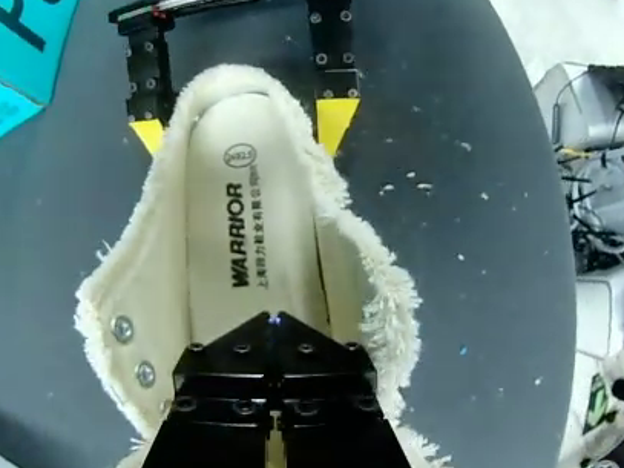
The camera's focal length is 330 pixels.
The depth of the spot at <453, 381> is 16.3 centimetres.
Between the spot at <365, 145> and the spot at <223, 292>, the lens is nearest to the spot at <223, 292>.
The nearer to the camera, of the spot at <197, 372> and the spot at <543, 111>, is the spot at <197, 372>.
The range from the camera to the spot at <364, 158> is 17.6 centimetres.
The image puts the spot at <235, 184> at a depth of 15.3 centimetres.
